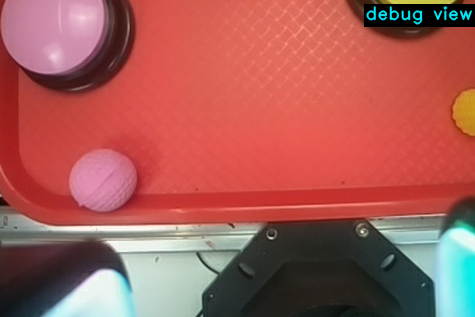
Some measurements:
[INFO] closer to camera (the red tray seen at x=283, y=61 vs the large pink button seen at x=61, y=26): the large pink button
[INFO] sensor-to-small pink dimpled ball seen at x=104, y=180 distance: 0.264 m
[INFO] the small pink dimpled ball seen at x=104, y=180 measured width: 0.043 m
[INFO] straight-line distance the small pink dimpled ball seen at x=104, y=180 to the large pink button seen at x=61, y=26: 0.105 m
